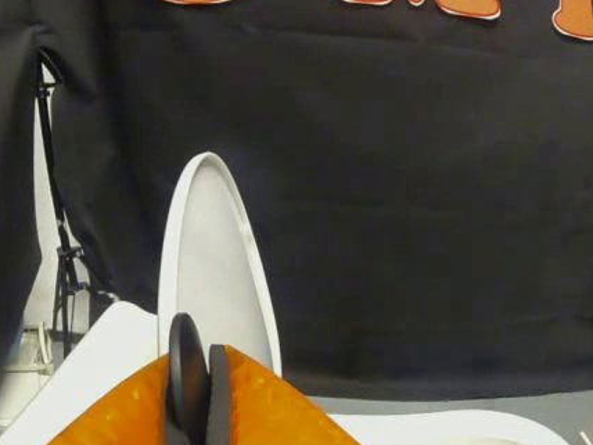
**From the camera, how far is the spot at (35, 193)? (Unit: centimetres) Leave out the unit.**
113.0

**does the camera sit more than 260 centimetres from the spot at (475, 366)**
No.

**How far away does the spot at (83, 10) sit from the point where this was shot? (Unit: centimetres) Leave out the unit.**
96.9

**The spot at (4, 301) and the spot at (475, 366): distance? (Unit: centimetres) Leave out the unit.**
145.3

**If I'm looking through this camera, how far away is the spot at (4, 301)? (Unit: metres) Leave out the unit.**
1.024

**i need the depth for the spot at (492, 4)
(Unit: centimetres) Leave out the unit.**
91.2

